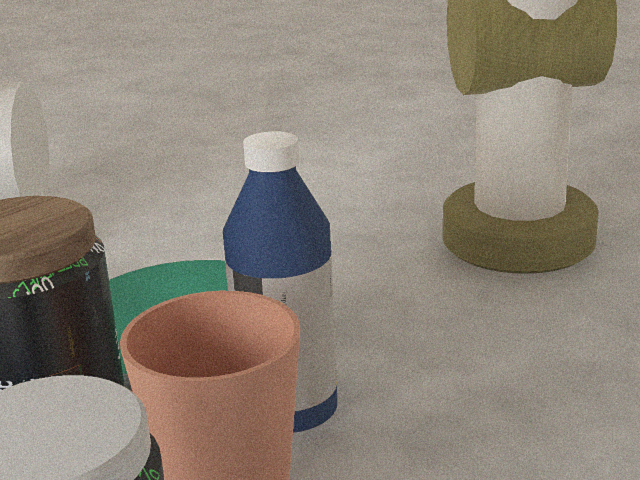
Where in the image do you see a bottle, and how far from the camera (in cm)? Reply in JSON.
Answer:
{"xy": [287, 263], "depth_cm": 54.6}

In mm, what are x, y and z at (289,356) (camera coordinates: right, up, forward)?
(-14, -54, 462)

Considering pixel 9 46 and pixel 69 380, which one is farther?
pixel 9 46

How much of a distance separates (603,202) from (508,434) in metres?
0.367

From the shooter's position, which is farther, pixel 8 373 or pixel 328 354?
pixel 328 354

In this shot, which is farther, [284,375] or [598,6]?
[598,6]

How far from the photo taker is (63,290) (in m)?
0.492

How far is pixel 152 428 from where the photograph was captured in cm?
46.9

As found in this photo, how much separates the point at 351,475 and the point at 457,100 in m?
0.713

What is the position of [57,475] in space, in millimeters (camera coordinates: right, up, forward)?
(-87, -78, 329)

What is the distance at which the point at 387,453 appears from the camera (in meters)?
0.570

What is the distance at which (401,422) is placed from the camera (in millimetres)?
597

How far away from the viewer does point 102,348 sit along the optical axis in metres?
0.523

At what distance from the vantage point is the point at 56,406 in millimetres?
366

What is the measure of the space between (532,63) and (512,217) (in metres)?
0.124

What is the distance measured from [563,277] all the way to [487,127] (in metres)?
0.128

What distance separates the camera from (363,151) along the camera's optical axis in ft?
3.399

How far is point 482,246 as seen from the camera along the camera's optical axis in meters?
0.767
